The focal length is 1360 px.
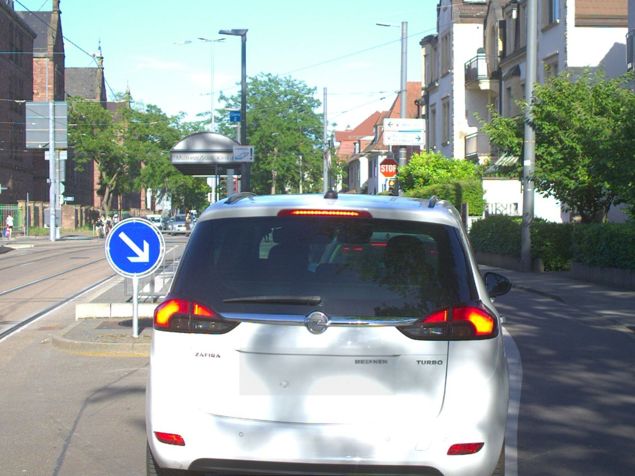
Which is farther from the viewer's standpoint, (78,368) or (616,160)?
(616,160)

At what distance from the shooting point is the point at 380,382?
6312 mm

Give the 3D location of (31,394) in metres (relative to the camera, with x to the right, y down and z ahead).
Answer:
(-2.42, 1.32, 11.50)

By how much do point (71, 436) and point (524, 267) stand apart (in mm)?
28422

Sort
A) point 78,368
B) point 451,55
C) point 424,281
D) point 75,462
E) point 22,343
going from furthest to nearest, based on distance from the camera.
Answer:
1. point 451,55
2. point 22,343
3. point 78,368
4. point 75,462
5. point 424,281

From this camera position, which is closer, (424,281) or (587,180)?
(424,281)

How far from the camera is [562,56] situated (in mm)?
52164

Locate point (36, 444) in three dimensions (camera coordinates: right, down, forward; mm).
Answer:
(-1877, 1370, 9069)

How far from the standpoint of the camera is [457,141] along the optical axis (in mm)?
69091

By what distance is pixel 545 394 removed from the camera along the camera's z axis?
1209 centimetres

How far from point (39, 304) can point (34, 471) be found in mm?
14671

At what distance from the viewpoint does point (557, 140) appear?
3480 cm

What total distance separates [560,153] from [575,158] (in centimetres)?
43

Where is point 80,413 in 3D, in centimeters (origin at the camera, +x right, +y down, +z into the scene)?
(-180, 132, 1033)

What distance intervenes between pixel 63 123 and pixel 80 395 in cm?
5965

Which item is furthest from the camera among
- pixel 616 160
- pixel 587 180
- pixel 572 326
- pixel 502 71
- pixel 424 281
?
pixel 502 71

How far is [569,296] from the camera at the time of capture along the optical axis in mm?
25393

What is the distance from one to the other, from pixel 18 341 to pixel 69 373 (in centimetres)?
332

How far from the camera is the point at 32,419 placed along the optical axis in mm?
10131

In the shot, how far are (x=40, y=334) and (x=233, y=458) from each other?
1117 centimetres

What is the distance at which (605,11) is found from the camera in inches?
1957

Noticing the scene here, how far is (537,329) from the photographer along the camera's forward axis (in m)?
18.7

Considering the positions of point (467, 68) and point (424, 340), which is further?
point (467, 68)
